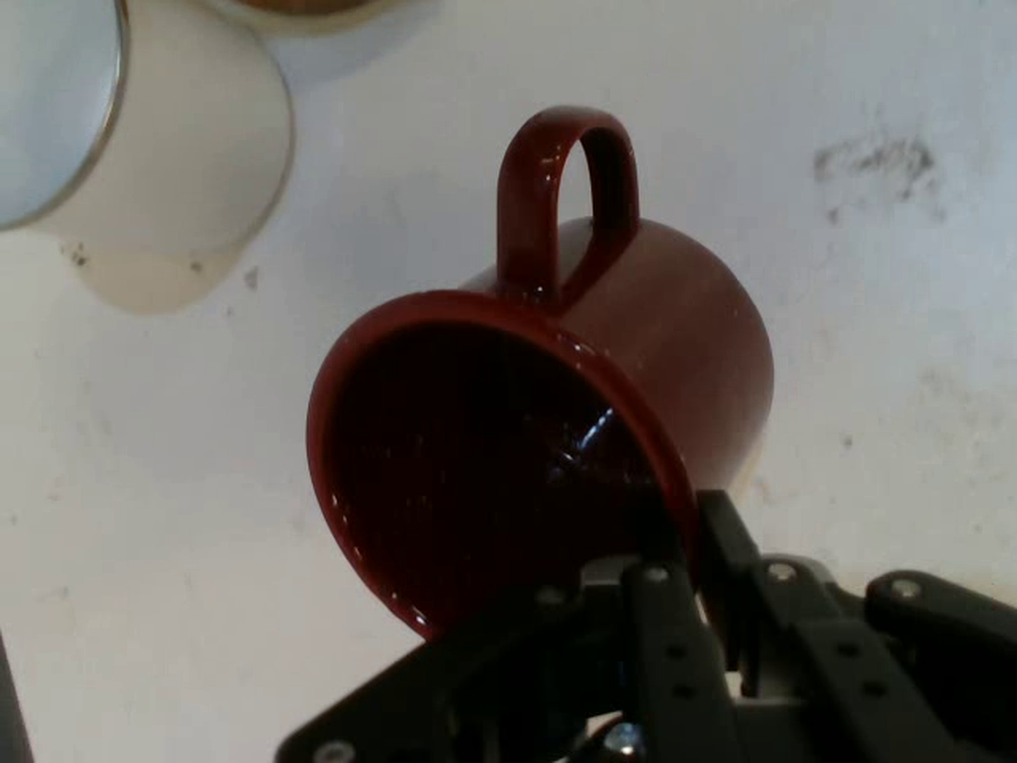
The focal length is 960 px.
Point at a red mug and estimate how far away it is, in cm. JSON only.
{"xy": [496, 417], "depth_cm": 25.3}
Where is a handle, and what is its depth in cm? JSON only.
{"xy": [537, 150], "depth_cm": 17.3}
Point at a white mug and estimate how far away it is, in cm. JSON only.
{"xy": [146, 120], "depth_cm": 30.8}
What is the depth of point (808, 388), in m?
0.313
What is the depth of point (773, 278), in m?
0.318
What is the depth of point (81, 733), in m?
0.421
